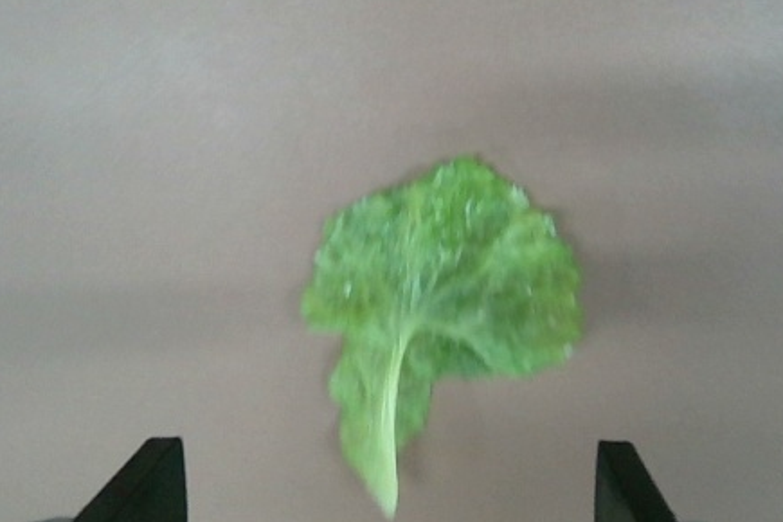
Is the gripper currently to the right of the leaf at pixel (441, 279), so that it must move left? no
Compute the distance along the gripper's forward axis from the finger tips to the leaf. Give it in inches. 6.6
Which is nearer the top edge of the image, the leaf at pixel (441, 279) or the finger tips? the leaf at pixel (441, 279)
